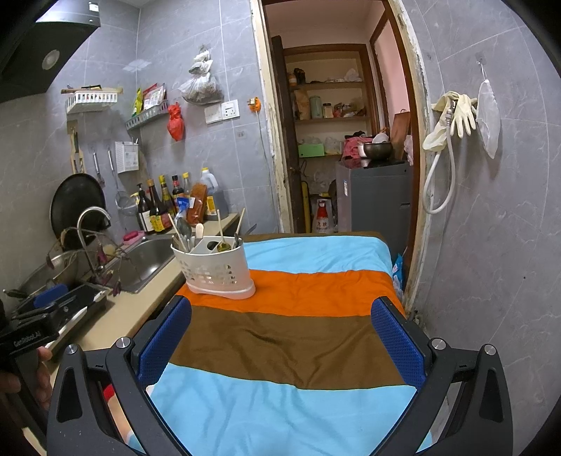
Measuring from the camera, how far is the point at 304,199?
1.97 meters

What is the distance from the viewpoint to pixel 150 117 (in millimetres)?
820

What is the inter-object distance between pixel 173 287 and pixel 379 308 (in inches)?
23.14

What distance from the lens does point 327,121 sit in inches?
78.18

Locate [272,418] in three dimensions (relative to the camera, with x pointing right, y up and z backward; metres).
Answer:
(-0.007, -0.242, -0.206)

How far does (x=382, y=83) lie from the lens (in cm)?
146.3

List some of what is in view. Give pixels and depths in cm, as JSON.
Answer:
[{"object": "white slotted utensil caddy", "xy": [216, 268], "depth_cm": 43.6}, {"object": "striped cloth", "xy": [281, 347], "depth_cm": 32.7}]

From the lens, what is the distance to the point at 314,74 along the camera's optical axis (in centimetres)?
179.0

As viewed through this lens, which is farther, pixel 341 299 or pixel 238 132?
pixel 238 132

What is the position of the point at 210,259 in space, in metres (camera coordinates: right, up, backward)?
(-0.138, -0.051, -0.425)

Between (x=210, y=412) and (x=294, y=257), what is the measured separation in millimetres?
439

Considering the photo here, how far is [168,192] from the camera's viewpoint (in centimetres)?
98.9

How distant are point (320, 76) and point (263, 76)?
4.823 feet

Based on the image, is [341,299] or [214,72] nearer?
[341,299]

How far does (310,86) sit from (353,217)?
4.866 feet

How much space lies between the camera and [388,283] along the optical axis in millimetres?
451

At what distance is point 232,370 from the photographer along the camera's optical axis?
28.9 centimetres

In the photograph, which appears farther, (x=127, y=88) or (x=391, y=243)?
(x=391, y=243)
